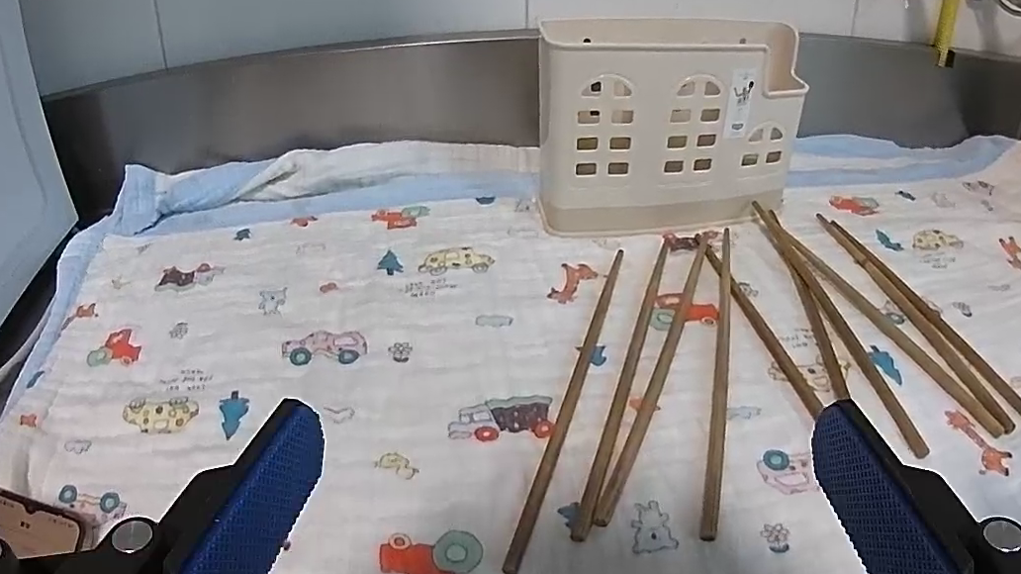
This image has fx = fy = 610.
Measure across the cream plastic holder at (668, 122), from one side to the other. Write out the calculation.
True span: about 15.6 cm
Edge pixels: (673, 20), (674, 229)
Apparent span = sqrt((674 - 673)^2 + (229 - 20)^2) = 209 px
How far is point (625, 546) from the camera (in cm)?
23.8
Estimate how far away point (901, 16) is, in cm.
55.1
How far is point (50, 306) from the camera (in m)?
0.336
